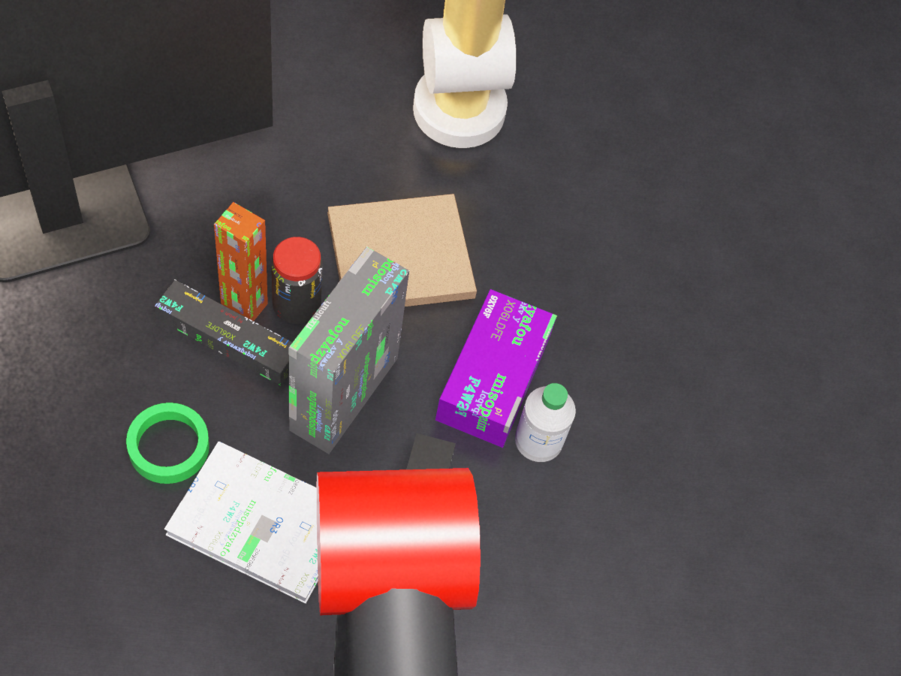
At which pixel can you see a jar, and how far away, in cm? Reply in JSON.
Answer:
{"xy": [296, 279], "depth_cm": 174.8}

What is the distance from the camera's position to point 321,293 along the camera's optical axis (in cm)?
187.4

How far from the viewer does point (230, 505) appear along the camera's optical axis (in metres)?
1.691

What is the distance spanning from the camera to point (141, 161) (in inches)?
76.73

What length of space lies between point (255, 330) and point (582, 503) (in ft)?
1.558

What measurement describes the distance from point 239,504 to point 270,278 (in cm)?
33.8

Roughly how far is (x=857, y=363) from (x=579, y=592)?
0.526 meters

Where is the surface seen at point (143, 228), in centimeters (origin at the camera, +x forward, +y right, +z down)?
(188.4, -41.7, -14.8)

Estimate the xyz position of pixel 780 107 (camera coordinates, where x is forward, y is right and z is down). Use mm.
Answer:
(2112, 502, -350)

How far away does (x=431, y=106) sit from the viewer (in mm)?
2003

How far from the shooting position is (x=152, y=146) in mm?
1841

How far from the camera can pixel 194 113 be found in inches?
71.52

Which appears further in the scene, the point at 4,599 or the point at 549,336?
the point at 549,336

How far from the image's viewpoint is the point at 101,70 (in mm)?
1679

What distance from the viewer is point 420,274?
1.879 meters

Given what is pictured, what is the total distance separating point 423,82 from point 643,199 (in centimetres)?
36.3

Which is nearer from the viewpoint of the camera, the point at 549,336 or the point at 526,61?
the point at 549,336

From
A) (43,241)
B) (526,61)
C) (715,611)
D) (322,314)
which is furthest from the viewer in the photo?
(526,61)
